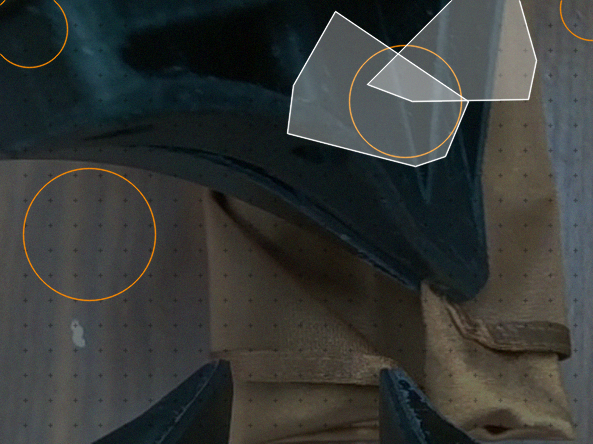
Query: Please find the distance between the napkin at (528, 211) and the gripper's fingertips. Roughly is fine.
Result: Around 9 cm
